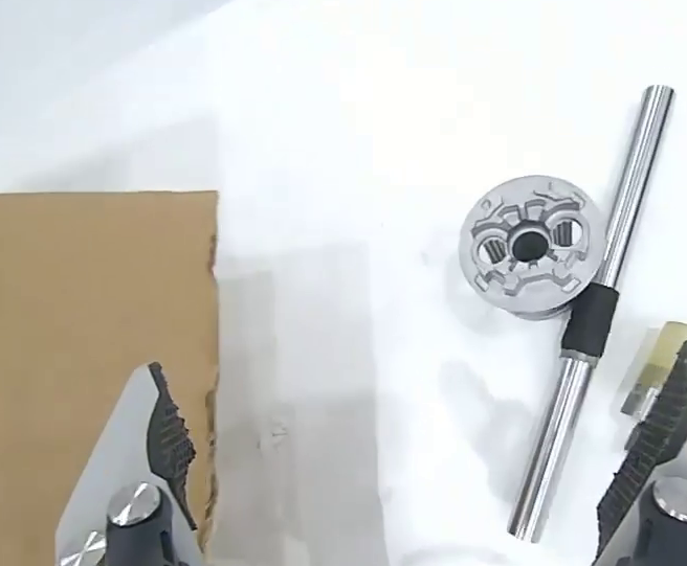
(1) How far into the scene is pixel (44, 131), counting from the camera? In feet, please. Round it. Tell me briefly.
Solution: Estimated at 5 feet.
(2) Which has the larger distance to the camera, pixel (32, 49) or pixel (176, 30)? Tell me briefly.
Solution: pixel (32, 49)
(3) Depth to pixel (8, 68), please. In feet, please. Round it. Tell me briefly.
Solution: 6 feet from the camera.
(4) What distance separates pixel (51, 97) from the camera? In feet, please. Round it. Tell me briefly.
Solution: Maybe 5 feet.
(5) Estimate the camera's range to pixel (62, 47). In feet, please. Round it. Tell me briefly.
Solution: Approximately 5 feet.
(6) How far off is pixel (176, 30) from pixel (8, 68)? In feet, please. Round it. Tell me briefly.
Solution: About 2 feet apart.
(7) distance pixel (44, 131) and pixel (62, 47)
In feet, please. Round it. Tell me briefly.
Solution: About 1 foot apart.
